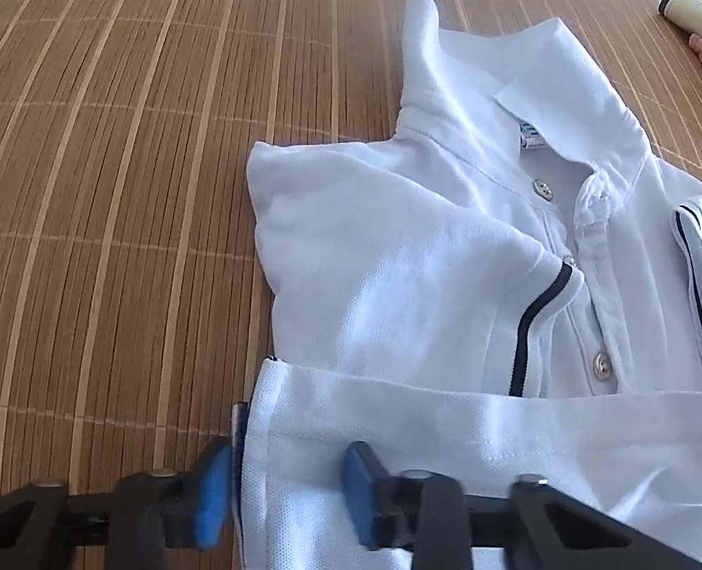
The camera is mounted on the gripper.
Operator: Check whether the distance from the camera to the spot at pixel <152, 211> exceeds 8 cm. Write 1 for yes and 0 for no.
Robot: 1
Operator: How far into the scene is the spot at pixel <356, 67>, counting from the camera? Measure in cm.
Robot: Approximately 24.7 cm.
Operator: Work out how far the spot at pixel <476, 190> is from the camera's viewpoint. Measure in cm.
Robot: Approximately 20.4 cm.
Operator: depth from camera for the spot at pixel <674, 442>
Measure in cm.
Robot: Approximately 16.1 cm.
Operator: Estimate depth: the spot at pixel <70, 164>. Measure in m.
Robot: Approximately 0.188 m.
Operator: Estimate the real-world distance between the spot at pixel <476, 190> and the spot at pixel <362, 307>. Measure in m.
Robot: Approximately 0.079 m.
